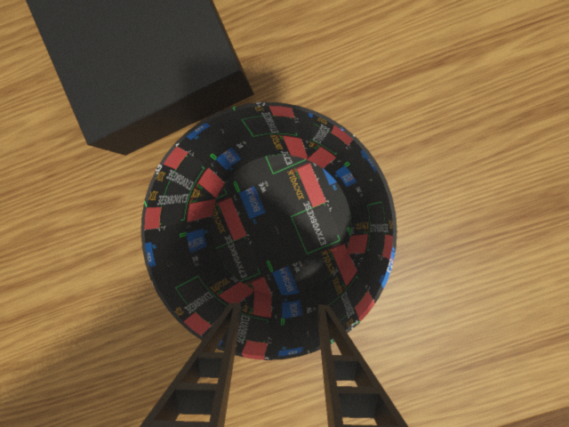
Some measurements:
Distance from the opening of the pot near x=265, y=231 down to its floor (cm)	8.0
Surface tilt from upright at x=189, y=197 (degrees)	11
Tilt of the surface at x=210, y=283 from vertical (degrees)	12
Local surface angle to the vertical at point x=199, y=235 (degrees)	15
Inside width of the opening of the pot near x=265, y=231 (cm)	12.9
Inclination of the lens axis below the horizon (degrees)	85
